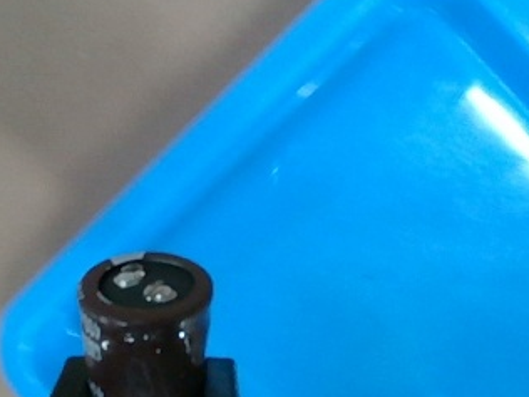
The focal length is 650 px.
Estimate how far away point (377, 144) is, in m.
0.257
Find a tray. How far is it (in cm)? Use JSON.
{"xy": [449, 233], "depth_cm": 26.2}
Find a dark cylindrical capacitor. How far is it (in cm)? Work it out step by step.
Pixel: (144, 304)
Edge pixels: (92, 394), (201, 394)
Size in the image = 201 - 92 = 109 px
Actual size ~ 2.4 cm
Depth = focal length * actual size / size in the image = 650 * 2.4 / 109 = 14.3 cm
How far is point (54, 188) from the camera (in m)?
0.293
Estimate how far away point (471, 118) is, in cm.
24.8
